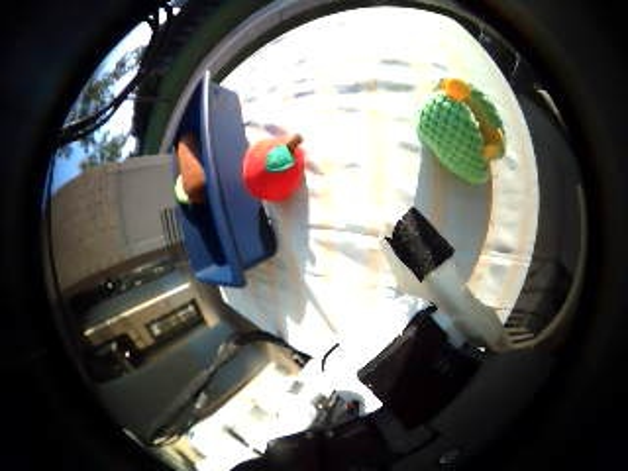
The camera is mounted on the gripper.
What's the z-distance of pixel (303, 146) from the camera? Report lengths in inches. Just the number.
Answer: 7.4
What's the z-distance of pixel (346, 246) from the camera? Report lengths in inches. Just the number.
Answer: 7.5
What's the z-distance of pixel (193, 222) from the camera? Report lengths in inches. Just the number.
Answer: 11.9
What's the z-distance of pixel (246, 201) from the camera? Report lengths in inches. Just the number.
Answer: 8.2
